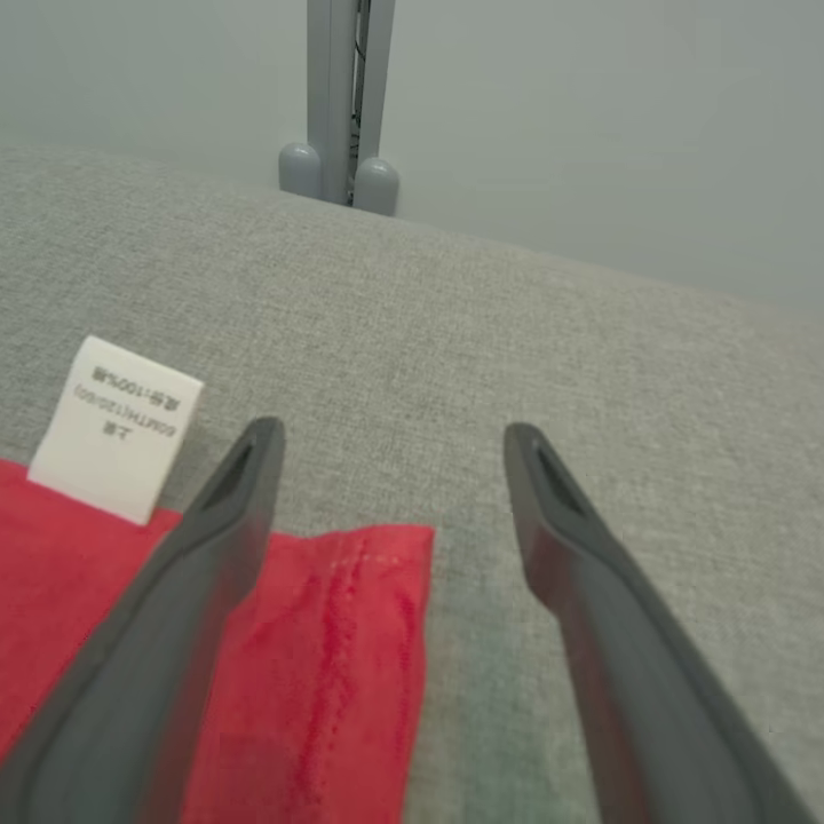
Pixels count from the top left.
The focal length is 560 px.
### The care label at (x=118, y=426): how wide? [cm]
Something like 2.6 centimetres.

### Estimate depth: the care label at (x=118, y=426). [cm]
Looks like 10.8 centimetres.

